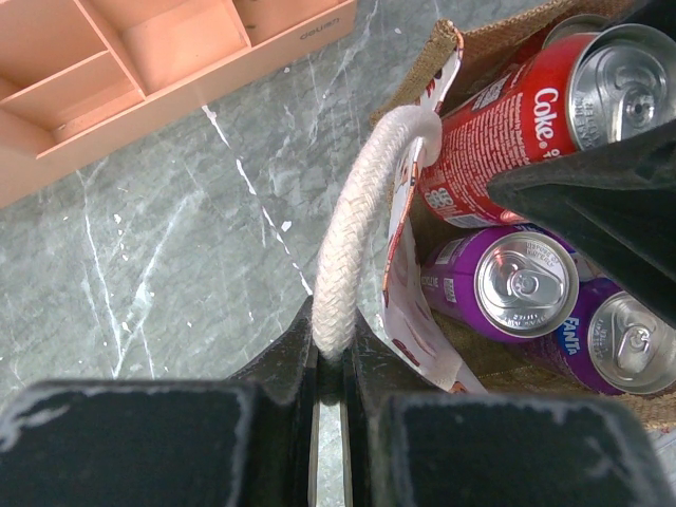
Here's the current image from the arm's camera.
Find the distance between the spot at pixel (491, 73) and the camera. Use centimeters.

21.6 centimeters

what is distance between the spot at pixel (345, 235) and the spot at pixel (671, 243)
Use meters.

0.088 meters

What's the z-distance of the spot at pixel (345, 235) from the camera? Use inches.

3.6 inches

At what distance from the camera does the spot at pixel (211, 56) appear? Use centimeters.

29.6 centimeters

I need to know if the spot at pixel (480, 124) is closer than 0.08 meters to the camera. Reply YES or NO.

NO

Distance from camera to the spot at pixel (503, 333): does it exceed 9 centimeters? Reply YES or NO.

YES

